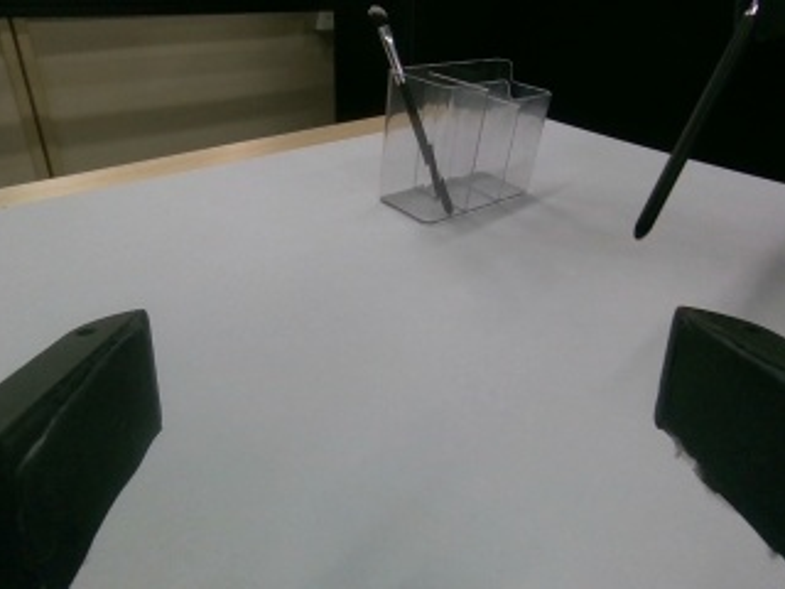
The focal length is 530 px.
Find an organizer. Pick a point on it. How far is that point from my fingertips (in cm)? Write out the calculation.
Where the fingertips would meet: pixel (399, 330), depth ≈ 11.4 cm
Organizer: pixel (484, 111), depth ≈ 37.4 cm
Ahead = object depth - fingertip depth = 37.4 - 11.4 = 26.0 cm
Right of the fingertips ≈ 8.2 cm
Down from the fingertips ≈ -13.7 cm
Distance = √(ahead² + right² + down²) = √(26.0² + 8.2² + (-13.7)²) = 30.5 cm
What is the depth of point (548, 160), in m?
0.54
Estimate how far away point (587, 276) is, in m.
0.35
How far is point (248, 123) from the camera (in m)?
1.66
